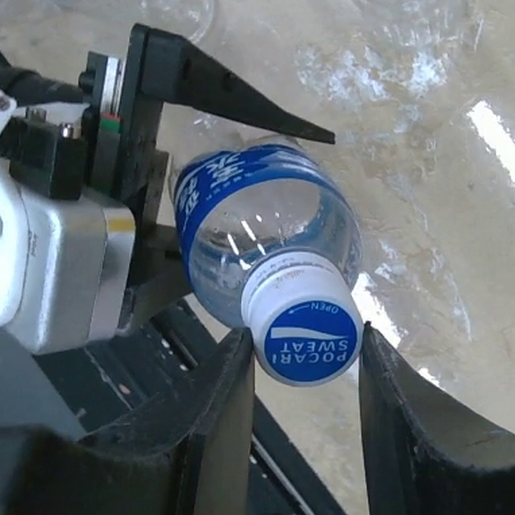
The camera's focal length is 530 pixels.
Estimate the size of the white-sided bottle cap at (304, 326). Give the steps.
True size ≈ 3.6 cm
Opposite edges: (279, 255), (324, 380)
Size in the image = √((324 − 279)² + (380 − 255)²) = 133 px
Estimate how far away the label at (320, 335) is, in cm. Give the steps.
True size ≈ 2.3 cm
Opposite edges: (269, 362), (352, 320)
Size in the image = √((352 − 269)² + (362 − 320)²) = 93 px
Depth = focal length × true size / size in the image = 530 × 2.3 / 93 = 13.1 cm
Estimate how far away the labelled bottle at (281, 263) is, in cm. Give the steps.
True size ≈ 6.0 cm
Opposite edges: (193, 287), (360, 242)
Size in the image = √((360 − 193)² + (287 − 242)²) = 173 px
Depth = focal length × true size / size in the image = 530 × 6.0 / 173 = 18.4 cm
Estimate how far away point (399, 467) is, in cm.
8.0
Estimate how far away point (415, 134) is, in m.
0.35
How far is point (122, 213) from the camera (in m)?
0.14
